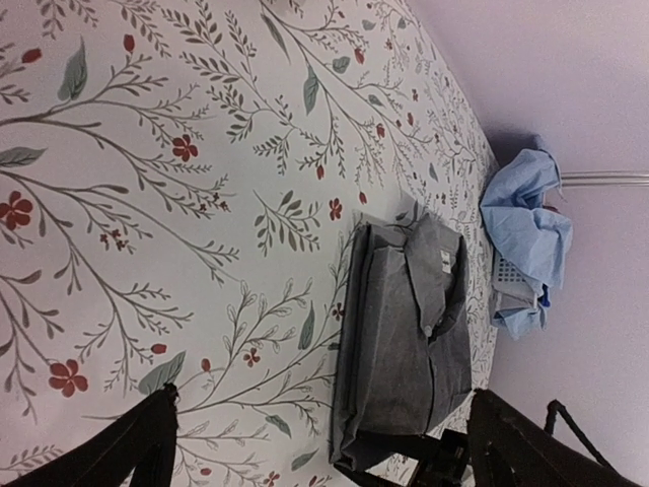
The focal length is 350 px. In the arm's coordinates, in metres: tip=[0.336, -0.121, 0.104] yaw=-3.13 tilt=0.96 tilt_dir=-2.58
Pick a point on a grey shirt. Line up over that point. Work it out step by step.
Grey shirt: at (404, 357)
Spot straight below the gripper: (167, 341)
Offset right in the picture ≈ 0.212 m
Offset up in the picture ≈ -0.060 m
Picture right, in the arm's axes = (cos(yaw), sin(yaw)) = (cos(-3.13), sin(-3.13)) = (-1.000, -0.012)
Picture up, in the arm's axes = (-sin(yaw), cos(yaw)) = (0.012, -1.000)
Move = offset right × picture right + offset up × picture up = 0.212 × (-1.000, -0.012) + (-0.060) × (0.012, -1.000) = (-0.213, 0.057) m
New position = tip + move = (0.336, -0.121) + (-0.213, 0.057) = (0.123, -0.064) m
Distance to move = √((-0.213)² + 0.057²) = 0.220 m
Lined up before moving (within 0.02 m)? 0.220 ≥ 0.02, so no
